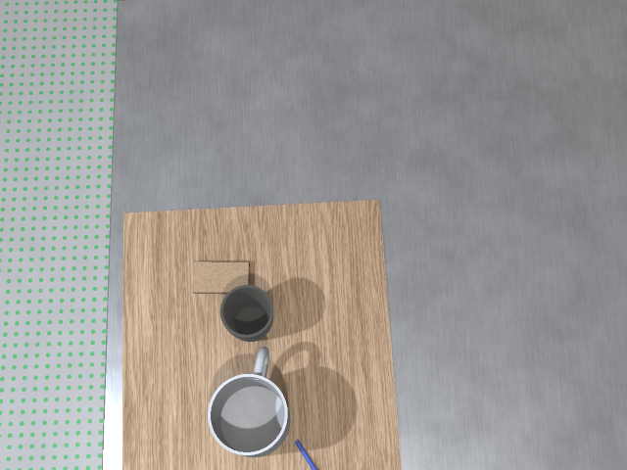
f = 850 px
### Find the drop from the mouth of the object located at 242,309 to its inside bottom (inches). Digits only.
3.0

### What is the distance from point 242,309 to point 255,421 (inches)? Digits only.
5.2

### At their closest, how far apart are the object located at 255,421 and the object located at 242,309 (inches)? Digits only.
0.4

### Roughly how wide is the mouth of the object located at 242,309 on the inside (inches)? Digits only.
2.1

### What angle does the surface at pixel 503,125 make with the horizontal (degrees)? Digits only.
0

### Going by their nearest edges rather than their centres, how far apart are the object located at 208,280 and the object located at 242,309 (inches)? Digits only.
0.5

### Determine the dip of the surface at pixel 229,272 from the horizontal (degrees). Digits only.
0

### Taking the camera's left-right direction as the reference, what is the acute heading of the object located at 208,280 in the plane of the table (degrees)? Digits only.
1

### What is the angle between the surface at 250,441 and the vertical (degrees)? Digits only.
90

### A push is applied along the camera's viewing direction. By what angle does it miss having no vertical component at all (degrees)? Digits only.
74

